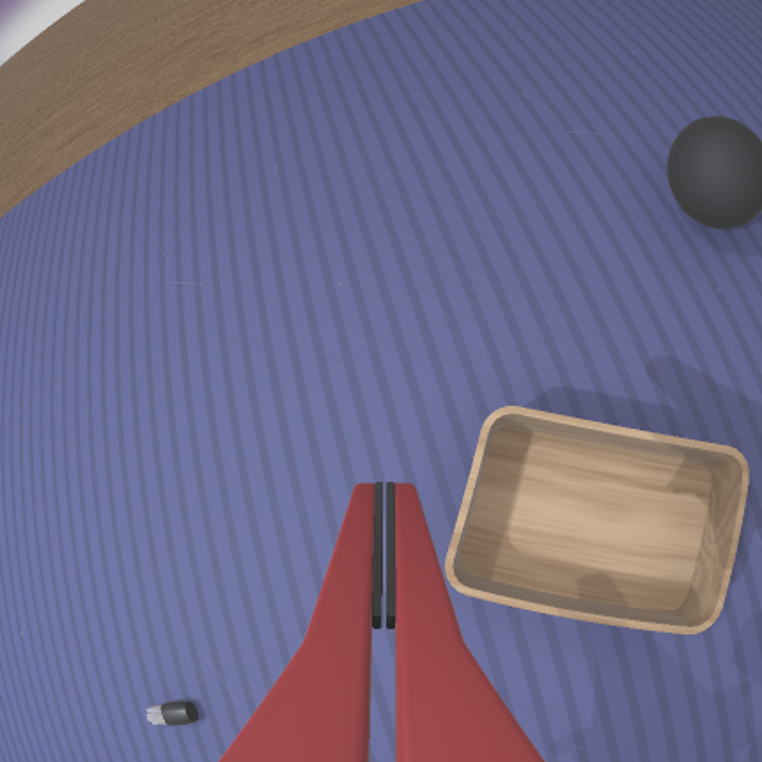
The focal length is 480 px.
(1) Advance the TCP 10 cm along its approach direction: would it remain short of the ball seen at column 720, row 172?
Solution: yes
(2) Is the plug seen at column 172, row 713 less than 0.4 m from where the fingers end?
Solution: yes
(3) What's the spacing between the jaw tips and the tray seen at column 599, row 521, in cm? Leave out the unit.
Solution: 16.2
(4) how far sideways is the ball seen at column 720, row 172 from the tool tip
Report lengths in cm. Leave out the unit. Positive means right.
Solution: 17.4
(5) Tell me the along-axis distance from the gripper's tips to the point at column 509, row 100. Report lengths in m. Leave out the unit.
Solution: 0.289
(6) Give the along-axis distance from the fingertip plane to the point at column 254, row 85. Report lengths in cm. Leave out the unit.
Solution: 38.4
